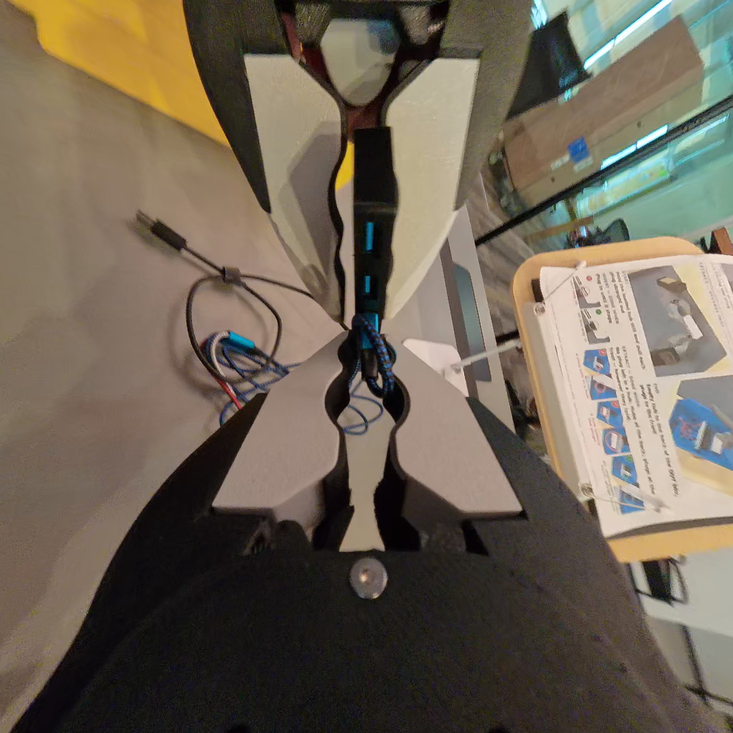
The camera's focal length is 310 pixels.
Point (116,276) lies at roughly 23 cm from the camera.
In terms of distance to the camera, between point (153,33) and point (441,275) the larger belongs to point (441,275).
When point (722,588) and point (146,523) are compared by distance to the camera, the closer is point (146,523).
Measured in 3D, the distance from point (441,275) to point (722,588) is 475 cm.
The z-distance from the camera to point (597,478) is 30 cm.
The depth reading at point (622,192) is 425 cm.
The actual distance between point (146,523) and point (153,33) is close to 34 cm.
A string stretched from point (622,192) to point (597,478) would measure 573 cm.
